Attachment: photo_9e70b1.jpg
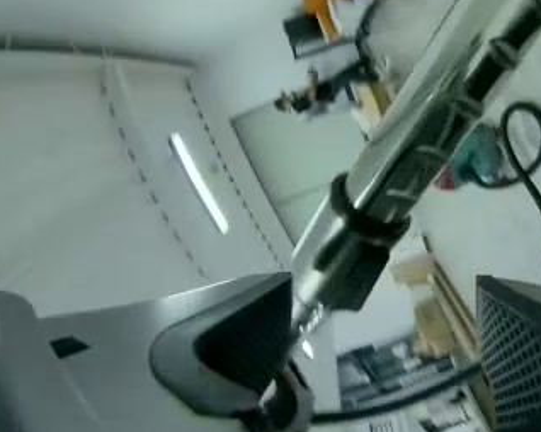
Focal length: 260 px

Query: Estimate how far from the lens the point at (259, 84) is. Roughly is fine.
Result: 4.0 m.
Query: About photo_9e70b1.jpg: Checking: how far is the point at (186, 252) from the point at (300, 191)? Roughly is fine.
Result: 2.4 m.
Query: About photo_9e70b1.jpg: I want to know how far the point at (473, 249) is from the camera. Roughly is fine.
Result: 2.1 m.
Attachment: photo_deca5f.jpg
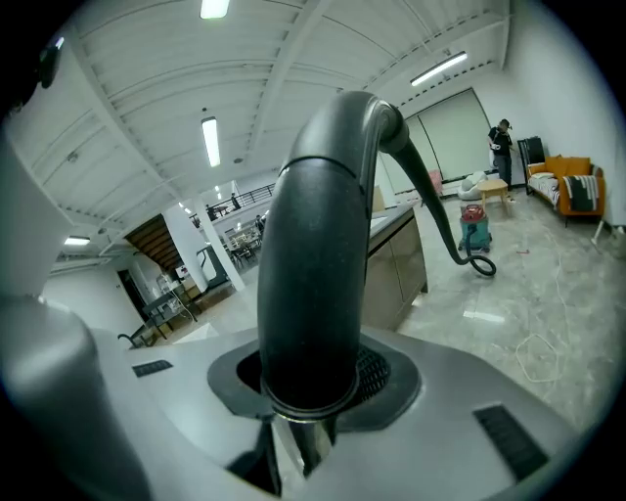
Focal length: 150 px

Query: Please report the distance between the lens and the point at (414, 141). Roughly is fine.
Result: 3.3 m.
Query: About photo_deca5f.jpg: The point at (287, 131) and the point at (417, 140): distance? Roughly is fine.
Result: 3.6 m.
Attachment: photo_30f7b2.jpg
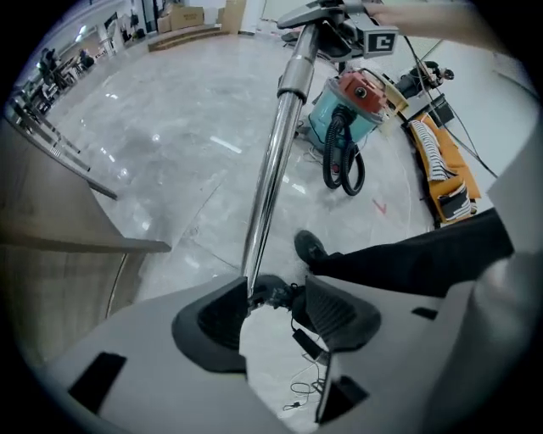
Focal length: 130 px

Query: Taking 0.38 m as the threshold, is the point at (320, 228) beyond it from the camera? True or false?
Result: True.
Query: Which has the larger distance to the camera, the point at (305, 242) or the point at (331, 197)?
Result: The point at (331, 197).
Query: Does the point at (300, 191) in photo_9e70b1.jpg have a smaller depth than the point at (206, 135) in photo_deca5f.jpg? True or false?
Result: False.
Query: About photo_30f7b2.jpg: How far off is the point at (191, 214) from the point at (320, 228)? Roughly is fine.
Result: 0.5 m.
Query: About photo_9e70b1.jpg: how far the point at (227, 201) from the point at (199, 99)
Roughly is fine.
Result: 1.8 m.
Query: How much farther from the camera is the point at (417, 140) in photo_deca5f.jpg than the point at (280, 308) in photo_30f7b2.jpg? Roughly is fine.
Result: 2.7 m.
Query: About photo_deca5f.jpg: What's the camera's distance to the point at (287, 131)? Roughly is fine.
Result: 2.7 m.
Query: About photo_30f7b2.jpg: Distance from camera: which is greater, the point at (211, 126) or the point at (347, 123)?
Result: The point at (211, 126).
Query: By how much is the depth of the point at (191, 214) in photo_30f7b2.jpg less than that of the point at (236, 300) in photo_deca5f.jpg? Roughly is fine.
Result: 2.3 m.
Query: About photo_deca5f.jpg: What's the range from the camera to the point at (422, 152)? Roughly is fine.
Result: 3.3 m.
